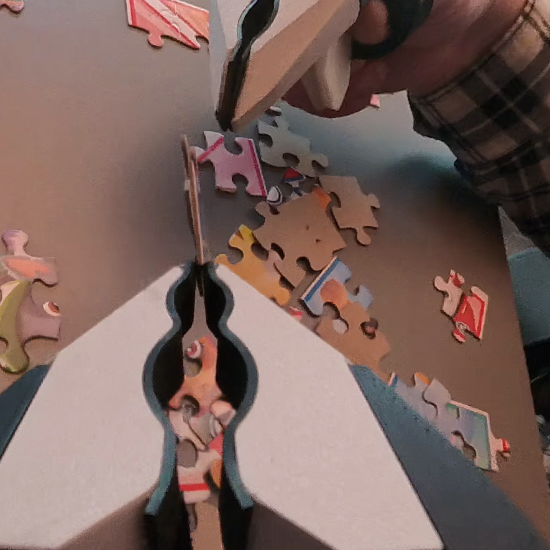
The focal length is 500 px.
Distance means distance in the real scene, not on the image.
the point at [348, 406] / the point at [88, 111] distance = 0.227 m
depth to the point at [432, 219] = 0.373 m
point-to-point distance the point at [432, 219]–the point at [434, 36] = 0.123 m
